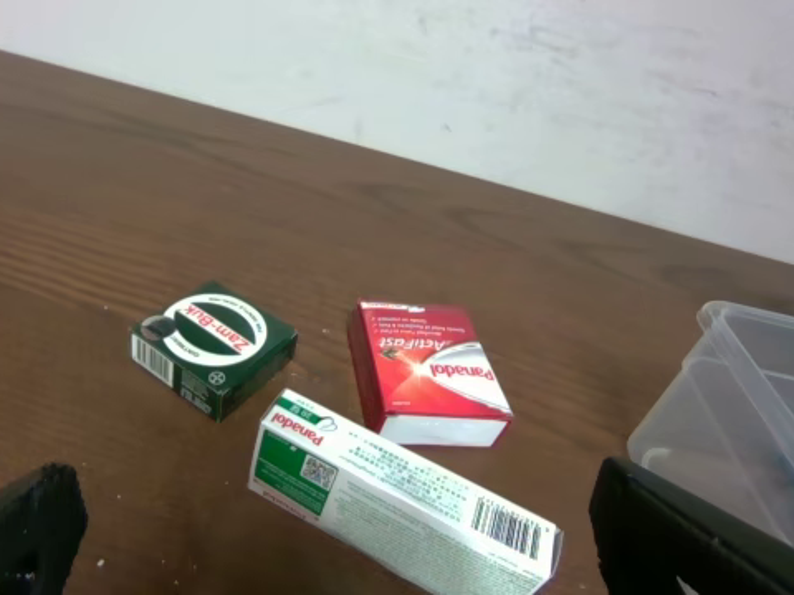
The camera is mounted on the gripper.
If I push the green square box located at (x=212, y=346) from its right side, will it move away from the centre or toward the centre of the photo?
away from the centre
To remove the green square box located at (x=212, y=346) from the shot by discarding one half, left or right, which half goes?
left
